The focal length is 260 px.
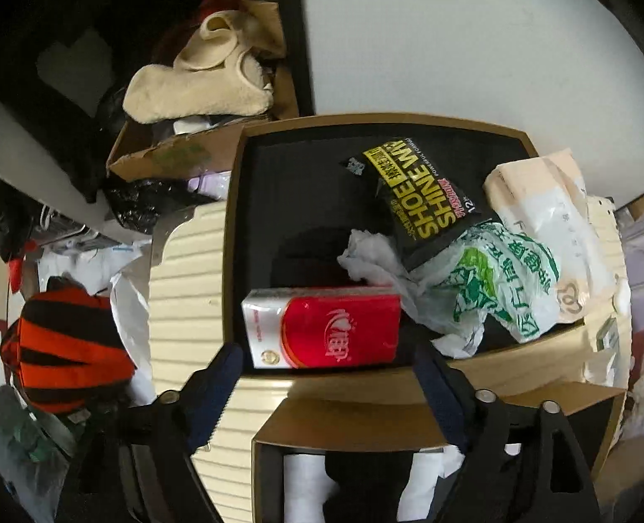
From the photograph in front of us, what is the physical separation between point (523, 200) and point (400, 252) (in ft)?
0.353

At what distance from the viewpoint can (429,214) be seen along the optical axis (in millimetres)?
166

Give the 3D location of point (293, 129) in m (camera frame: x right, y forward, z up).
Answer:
(-0.028, 0.224, 0.128)

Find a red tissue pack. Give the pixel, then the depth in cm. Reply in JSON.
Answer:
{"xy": [325, 328], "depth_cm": 14.9}

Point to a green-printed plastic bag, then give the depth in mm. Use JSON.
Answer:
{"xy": [501, 280], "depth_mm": 132}

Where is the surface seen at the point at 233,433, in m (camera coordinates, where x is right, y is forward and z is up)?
(-0.078, 0.178, -0.149)

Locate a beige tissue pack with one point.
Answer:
(547, 225)

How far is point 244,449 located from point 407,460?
0.141 metres

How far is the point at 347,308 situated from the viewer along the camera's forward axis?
0.148 m

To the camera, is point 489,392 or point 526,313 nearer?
point 489,392

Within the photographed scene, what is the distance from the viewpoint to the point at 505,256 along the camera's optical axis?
0.437ft

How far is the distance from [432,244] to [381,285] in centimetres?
4.6

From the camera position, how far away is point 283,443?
112 mm

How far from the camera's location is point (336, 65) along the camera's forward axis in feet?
0.542

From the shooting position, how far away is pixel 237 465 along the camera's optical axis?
0.555 ft

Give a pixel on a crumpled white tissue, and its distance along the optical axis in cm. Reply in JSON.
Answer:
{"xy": [367, 255], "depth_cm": 17.5}

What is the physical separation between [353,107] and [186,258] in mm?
216

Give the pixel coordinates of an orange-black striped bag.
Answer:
(66, 346)

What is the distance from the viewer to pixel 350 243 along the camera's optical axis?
0.183 metres

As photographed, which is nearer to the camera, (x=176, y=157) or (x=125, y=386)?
(x=176, y=157)

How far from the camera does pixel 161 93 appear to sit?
0.266 metres

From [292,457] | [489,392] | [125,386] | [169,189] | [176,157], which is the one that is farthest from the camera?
[125,386]
